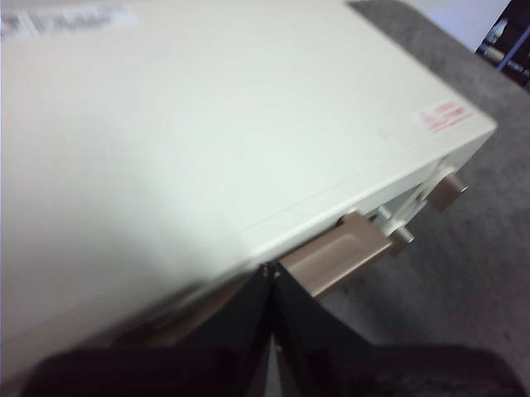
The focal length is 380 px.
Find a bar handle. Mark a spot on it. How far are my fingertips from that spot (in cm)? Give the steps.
Where the fingertips would meet: pixel (274, 289), depth ≈ 12.3 cm
Bar handle: pixel (344, 248), depth ≈ 18.6 cm
Forward = object depth - fingertip depth = 18.6 - 12.3 = 6.3 cm
Right of the fingertips ≈ 3.5 cm
Down from the fingertips ≈ -0.5 cm
Distance = sqrt(forward^2 + right^2 + down^2) = sqrt(6.3^2 + 3.5^2 + (-0.5)^2) = 7.2 cm
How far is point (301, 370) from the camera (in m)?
0.077
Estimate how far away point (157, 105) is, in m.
0.203
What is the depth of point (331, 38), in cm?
29.0
